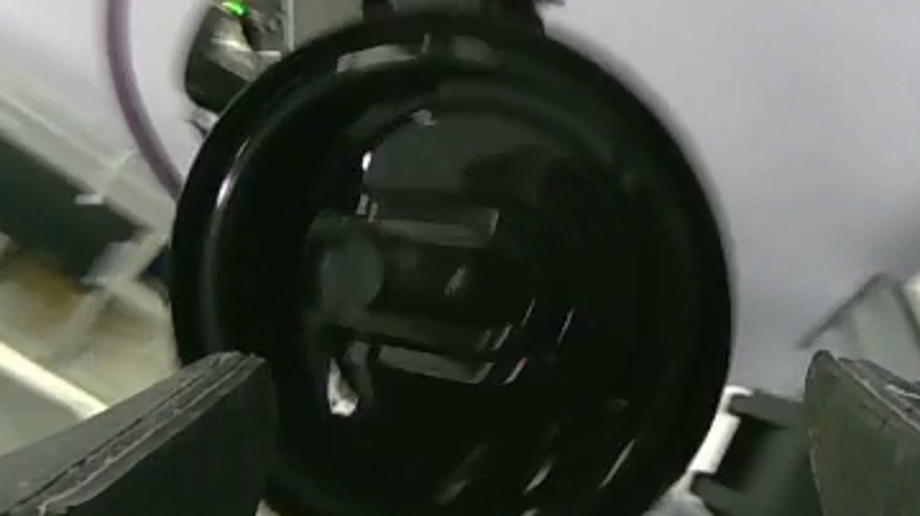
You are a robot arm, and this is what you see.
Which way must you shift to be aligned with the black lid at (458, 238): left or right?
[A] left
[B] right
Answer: [A]
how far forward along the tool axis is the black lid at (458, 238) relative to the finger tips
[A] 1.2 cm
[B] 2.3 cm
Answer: [B]
